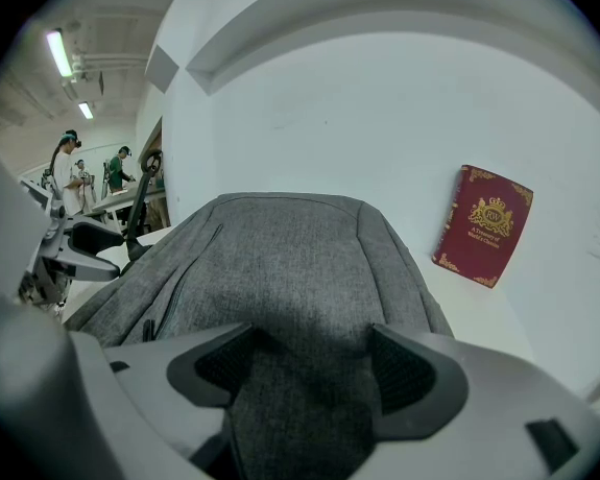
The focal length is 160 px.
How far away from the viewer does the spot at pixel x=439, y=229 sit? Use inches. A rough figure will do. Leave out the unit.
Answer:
11
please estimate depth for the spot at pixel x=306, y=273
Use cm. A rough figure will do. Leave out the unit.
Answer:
12
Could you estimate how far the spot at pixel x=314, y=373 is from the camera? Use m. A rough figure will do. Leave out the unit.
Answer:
0.09
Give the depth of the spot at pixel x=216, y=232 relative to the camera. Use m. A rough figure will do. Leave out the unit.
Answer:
0.16
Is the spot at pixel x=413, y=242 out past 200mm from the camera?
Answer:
yes
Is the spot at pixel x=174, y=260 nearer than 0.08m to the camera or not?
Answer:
no
